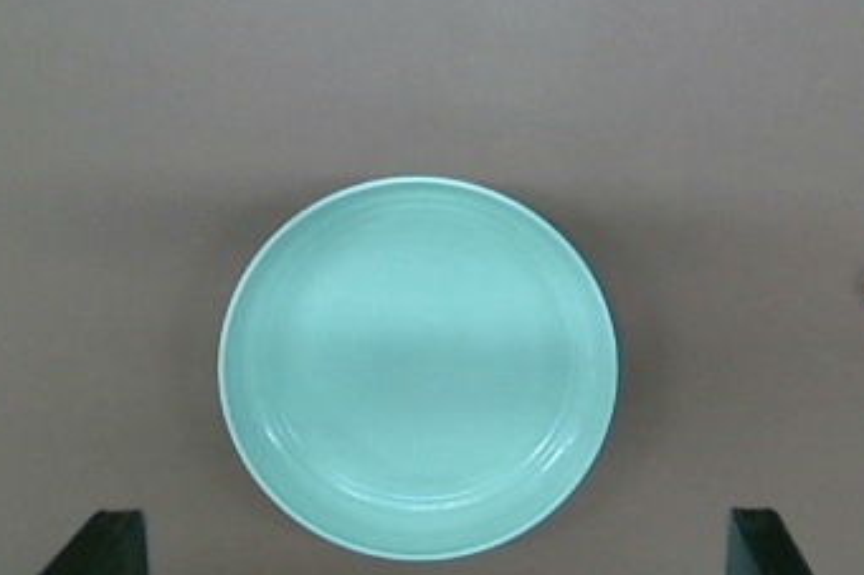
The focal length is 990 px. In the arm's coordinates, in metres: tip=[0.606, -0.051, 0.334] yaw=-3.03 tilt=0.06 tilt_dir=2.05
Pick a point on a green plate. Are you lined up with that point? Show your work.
Green plate: at (419, 353)
Where the gripper would land: (466, 191)
Offset right in the image ≈ -0.027 m
Offset up in the image ≈ -0.089 m
Image right, in the arm's axes = (cos(yaw), sin(yaw)) = (cos(-3.03), sin(-3.03)) = (-0.994, -0.111)
Image up, in the arm's axes = (-sin(yaw), cos(yaw)) = (0.111, -0.994)
Move = offset right × image right + offset up × image up = -0.027 × (-0.994, -0.111) + (-0.089) × (0.111, -0.994) = (0.017, 0.091) m
Target = tip + move = (0.606, -0.051) + (0.017, 0.091) = (0.623, 0.040) m
Distance to move = √(0.017² + 0.091²) = 0.093 m
Lined up (within 0.02 m)? 0.093 ≥ 0.02, so no
